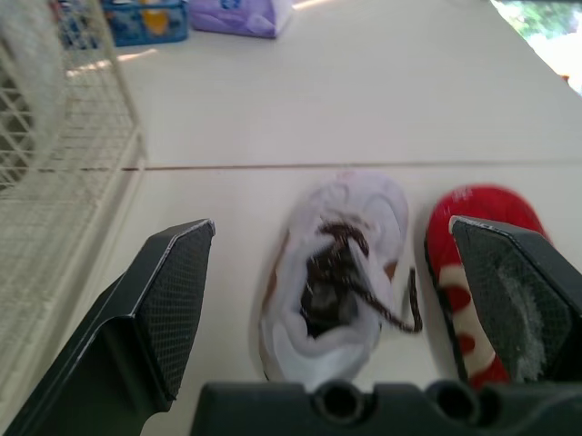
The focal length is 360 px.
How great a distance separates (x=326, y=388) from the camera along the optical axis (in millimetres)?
54

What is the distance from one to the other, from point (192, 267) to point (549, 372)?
76 millimetres

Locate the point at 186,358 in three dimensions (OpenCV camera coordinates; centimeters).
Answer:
(-2.3, 3.2, 7.8)

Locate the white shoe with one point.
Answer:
(350, 210)

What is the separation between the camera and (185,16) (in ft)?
1.424

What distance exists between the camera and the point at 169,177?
0.293 meters

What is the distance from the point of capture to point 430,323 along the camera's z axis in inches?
8.25

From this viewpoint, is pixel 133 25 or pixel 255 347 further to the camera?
pixel 133 25

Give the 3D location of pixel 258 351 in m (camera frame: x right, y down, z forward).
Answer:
(-0.018, 0.074, 0.193)

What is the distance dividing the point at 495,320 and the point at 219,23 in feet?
1.588

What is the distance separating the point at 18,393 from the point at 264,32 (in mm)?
439

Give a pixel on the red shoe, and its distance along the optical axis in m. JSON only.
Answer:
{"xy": [483, 204], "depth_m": 0.259}

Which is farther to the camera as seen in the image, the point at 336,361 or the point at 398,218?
the point at 398,218

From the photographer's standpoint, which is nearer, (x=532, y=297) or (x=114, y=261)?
(x=532, y=297)

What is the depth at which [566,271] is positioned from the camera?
6.5 cm

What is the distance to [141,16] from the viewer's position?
42.4 centimetres

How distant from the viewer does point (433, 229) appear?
238 millimetres

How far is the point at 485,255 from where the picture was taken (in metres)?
0.084
